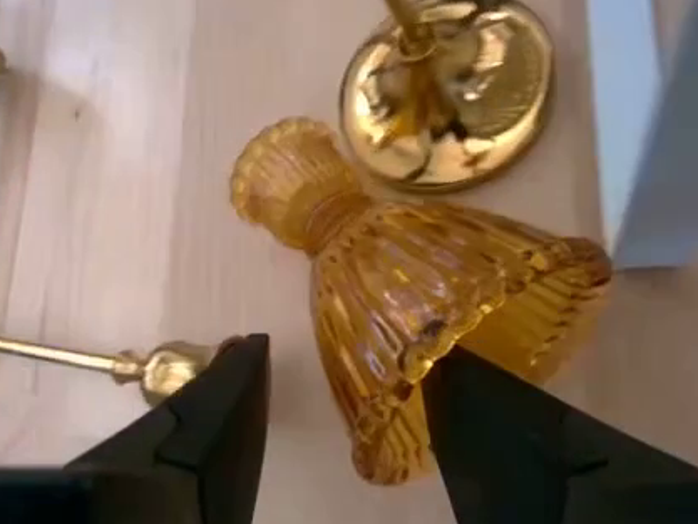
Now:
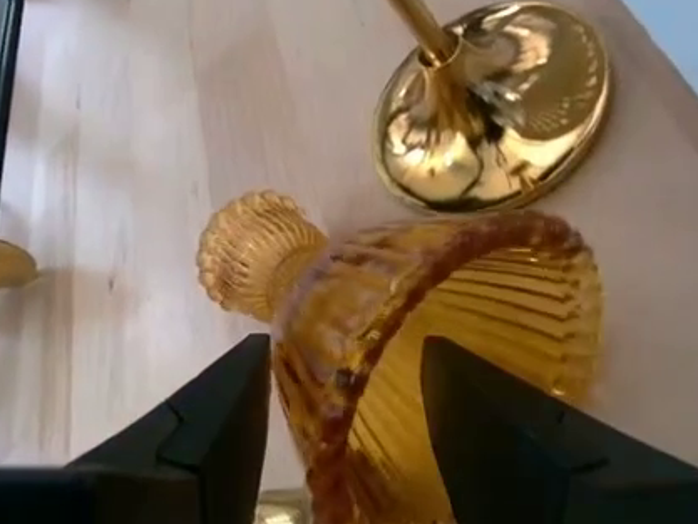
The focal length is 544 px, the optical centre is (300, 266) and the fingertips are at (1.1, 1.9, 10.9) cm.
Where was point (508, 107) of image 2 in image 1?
[466, 107]
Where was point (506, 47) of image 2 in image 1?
[471, 46]
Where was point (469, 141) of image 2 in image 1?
[432, 133]
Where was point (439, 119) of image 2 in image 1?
[406, 105]
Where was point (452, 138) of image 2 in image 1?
[416, 127]
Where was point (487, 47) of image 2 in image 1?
[455, 41]
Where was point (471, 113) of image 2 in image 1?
[439, 109]
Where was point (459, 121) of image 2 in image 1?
[430, 115]
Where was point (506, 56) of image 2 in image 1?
[469, 54]
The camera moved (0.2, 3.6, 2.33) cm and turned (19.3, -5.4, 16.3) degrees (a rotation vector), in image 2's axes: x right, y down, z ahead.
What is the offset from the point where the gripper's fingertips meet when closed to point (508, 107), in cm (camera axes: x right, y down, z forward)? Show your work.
Match in image 1: (466, 107)
Lens distortion: small
Without the rotation = (466, 107) rotated by (-19.3, 5.4, -16.3) degrees = (488, 244)
Disparity in y = 244 - 107 = 137 px
Pixels from centre = 244 - 266 = -22 px
Depth = (focal length * move down - pixels from centre * move ahead) / disparity = (544 * 3.6 - (-22) * 2.33) / 137 = (1958.4 - (-51.26)) / 137 = 2009.66 / 137 = 14.7 cm
Right of the camera = (x - centre x) * depth / focal length = (508 - 300) * 14.7 / 544 = 5.6 cm
Down from the camera = (y - centre y) * depth / focal length = (107 - 266) * 14.7 / 544 = -4.3 cm
From the fingertips = (right, down, depth) - fingertips = (5.6, -4.3, 14.7) - (1.1, 1.9, 10.9) = (4.5, -6.2, 3.8) cm
Would the fingertips close on that exact spot? no
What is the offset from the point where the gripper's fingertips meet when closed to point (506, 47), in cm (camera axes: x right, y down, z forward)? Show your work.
Match in image 1: (471, 46)
Lens distortion: small
Without the rotation = (471, 46) rotated by (-19.3, 5.4, -16.3) degrees = (471, 192)
Disparity in y = 192 - 47 = 145 px
Pixels from centre = 192 - 266 = -74 px
Depth = (focal length * move down - pixels from centre * move ahead) / disparity = (544 * 3.6 - (-74) * 2.33) / 145 = (1958.4 - (-172.42)) / 145 = 2130.82 / 145 = 14.7 cm
Right of the camera = (x - centre x) * depth / focal length = (506 - 300) * 14.7 / 544 = 5.6 cm
Down from the camera = (y - centre y) * depth / focal length = (47 - 266) * 14.7 / 544 = -5.9 cm
From the fingertips = (right, down, depth) - fingertips = (5.6, -5.9, 14.7) - (1.1, 1.9, 10.9) = (4.5, -7.8, 3.8) cm
Would the fingertips close on that exact spot? no
